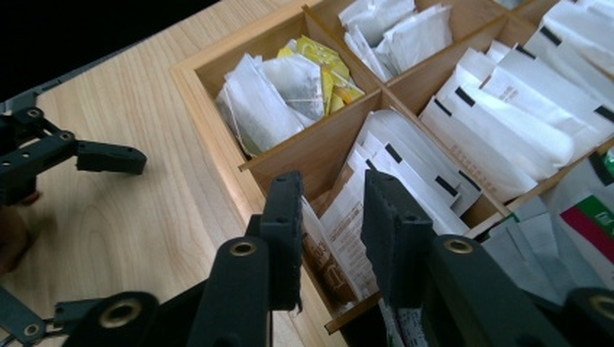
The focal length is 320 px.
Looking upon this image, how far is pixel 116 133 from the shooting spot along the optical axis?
25.3 centimetres

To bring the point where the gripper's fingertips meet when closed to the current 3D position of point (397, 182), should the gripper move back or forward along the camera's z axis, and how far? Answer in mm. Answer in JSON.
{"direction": "back", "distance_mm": 21}

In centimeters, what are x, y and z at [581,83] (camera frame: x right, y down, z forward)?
(10.9, -3.6, 12.4)

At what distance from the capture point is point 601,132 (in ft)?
0.377

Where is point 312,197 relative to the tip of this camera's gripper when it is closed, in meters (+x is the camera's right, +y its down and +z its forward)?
(-0.006, 0.007, 0.070)

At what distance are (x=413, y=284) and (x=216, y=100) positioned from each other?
13.7 cm

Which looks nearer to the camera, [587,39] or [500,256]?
[500,256]

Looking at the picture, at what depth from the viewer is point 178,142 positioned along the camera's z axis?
0.238 metres

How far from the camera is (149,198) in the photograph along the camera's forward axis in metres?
0.221

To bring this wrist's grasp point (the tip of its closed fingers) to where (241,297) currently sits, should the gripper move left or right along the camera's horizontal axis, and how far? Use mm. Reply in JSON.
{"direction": "left", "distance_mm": 20}

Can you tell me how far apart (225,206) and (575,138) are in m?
0.183

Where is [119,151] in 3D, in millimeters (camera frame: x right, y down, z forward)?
(-125, -15, 209)

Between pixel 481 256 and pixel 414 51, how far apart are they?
0.429ft

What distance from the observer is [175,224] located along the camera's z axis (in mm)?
208

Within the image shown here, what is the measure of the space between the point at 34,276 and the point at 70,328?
0.085 metres

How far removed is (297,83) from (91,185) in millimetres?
183

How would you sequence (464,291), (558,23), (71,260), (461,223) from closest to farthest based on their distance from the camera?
(464,291) → (461,223) → (558,23) → (71,260)

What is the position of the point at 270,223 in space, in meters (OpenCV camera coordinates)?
(-0.008, 0.012, 0.072)

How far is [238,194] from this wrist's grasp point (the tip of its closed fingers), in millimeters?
38

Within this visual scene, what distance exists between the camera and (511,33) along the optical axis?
14.4 cm

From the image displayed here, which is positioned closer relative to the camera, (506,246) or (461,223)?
(506,246)

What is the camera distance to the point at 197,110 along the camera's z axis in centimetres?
15.0

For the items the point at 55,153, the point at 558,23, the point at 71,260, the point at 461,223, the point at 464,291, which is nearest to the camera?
the point at 464,291

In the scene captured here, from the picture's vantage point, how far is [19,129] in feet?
0.611

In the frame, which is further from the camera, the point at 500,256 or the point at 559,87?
the point at 559,87

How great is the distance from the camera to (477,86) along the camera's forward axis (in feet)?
0.461

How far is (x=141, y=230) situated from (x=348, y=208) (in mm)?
146
